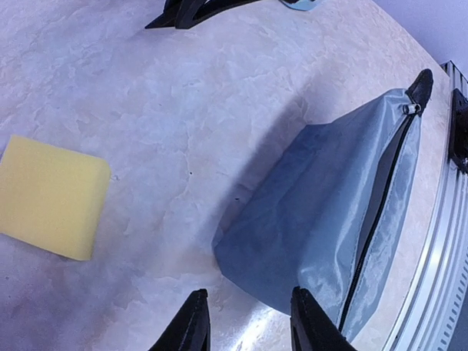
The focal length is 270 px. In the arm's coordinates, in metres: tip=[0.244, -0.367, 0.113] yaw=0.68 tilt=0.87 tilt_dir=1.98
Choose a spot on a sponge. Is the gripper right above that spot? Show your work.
Sponge: at (54, 187)
Spot straight below the gripper: (206, 284)
Gap right in the picture ≈ -0.110 m
Gap up in the picture ≈ 0.056 m
Picture right, in the arm's axes = (cos(yaw), sin(yaw)) = (cos(0.68), sin(0.68)) = (0.778, 0.629)
Picture up, in the arm's axes = (-sin(yaw), cos(yaw)) = (-0.629, 0.778)
Move = gap right * picture right + gap up * picture up = -0.110 * (0.778, 0.629) + 0.056 * (-0.629, 0.778) = (-0.121, -0.026) m
New position = tip + move = (0.244, -0.367) + (-0.121, -0.026) = (0.123, -0.393) m
Length of the move = sqrt((-0.121)^2 + (-0.026)^2) = 0.124 m
Lined up (within 0.02 m)? 0.124 >= 0.02, so no
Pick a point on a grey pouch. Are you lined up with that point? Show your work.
Grey pouch: at (318, 229)
Spot straight below the gripper: (206, 284)
Gap right in the picture ≈ 0.046 m
Gap up in the picture ≈ 0.031 m
Picture right, in the arm's axes = (cos(yaw), sin(yaw)) = (cos(0.68), sin(0.68)) = (0.778, 0.629)
Picture up, in the arm's axes = (-sin(yaw), cos(yaw)) = (-0.629, 0.778)
Move = gap right * picture right + gap up * picture up = 0.046 * (0.778, 0.629) + 0.031 * (-0.629, 0.778) = (0.016, 0.053) m
New position = tip + move = (0.244, -0.367) + (0.016, 0.053) = (0.260, -0.314) m
Length of the move = sqrt(0.016^2 + 0.053^2) = 0.055 m
Lined up (within 0.02 m)? 0.055 >= 0.02, so no
